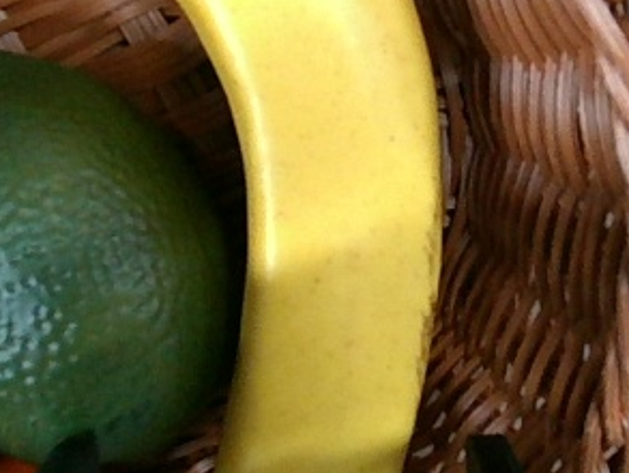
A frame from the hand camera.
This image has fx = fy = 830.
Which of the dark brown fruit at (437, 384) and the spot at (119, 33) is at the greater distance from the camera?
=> no dark brown fruit in view
For this image, determine the depth of the spot at (129, 56). (Unit: m)
=> about 0.179 metres
Where in the image do you see a green fruit, and how far from the camera (in m)?
=> (48, 254), 0.138 metres
